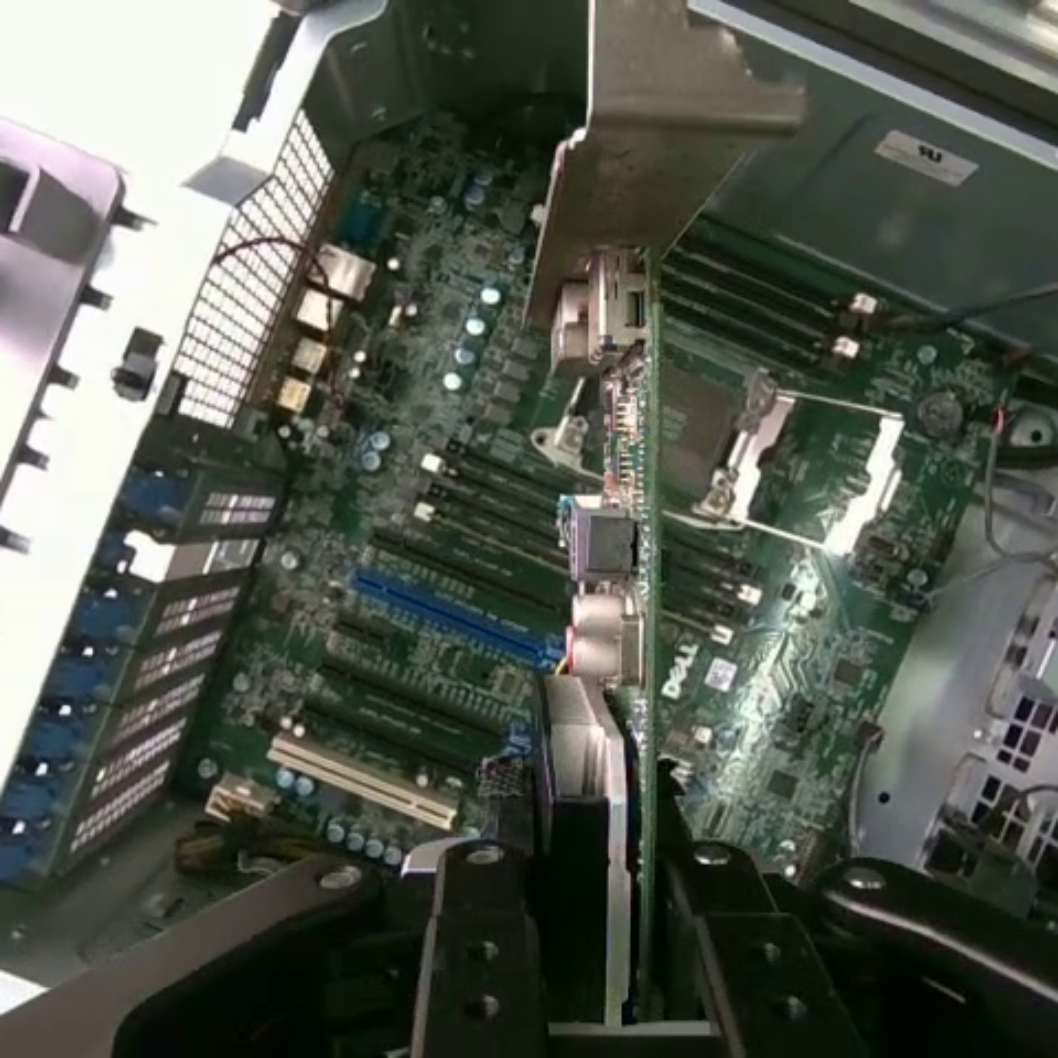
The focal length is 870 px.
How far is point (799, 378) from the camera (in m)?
0.39
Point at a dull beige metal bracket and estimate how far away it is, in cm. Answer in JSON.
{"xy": [677, 109], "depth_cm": 8.8}
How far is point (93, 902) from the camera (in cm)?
28.9
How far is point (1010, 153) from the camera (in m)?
0.24
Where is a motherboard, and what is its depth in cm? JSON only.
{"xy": [790, 452], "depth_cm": 39.0}
